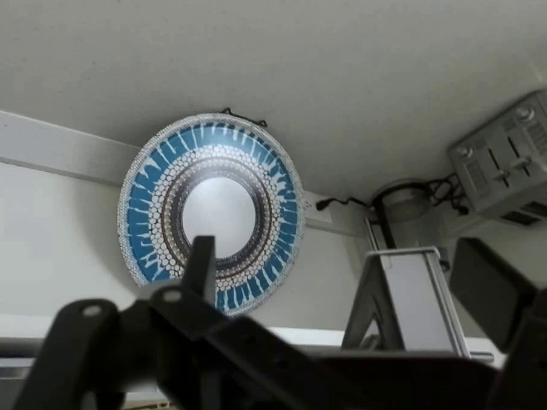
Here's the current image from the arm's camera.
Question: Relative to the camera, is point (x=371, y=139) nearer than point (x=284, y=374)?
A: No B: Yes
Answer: A: No

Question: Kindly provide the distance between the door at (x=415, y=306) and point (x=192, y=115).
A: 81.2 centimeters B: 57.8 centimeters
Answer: A: 81.2 centimeters

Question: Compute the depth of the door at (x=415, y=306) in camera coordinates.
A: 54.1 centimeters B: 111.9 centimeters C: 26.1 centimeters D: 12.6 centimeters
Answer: C: 26.1 centimeters

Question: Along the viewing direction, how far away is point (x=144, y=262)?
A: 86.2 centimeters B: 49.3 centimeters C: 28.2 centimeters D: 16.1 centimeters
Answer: A: 86.2 centimeters

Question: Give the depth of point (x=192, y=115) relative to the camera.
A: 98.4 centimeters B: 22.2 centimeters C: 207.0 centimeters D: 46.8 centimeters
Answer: A: 98.4 centimeters

